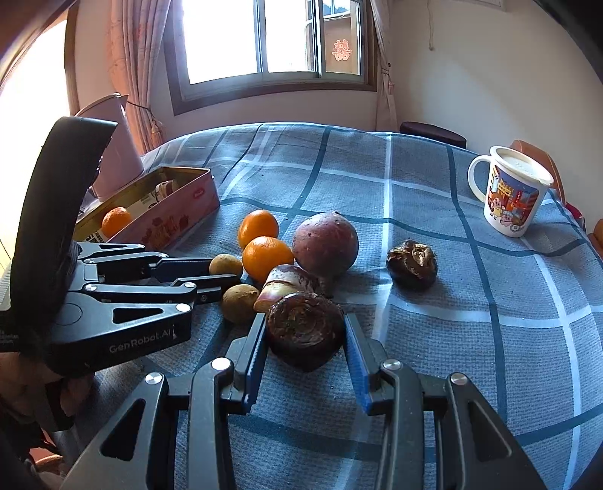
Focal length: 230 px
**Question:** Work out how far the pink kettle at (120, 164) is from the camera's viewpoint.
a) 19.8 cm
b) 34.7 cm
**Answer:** b

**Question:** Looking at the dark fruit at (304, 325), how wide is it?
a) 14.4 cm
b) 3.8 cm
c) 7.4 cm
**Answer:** b

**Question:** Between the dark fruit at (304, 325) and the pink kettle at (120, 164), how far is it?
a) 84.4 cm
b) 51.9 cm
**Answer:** b

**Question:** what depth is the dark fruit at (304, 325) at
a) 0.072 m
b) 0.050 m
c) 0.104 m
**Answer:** c

